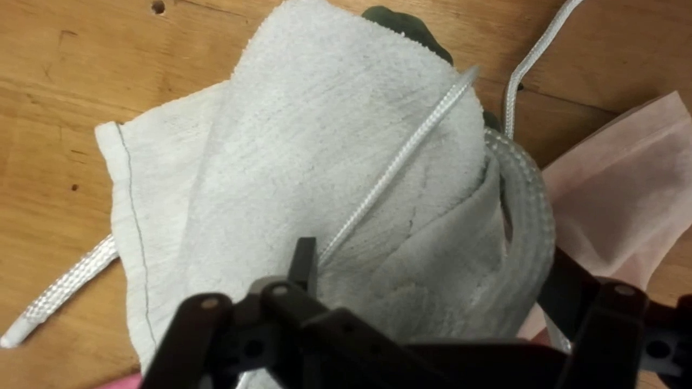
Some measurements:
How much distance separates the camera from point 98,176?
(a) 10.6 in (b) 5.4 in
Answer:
(a)
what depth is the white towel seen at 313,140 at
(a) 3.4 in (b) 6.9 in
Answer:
(b)
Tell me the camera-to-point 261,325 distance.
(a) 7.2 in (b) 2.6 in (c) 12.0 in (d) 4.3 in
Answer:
(d)
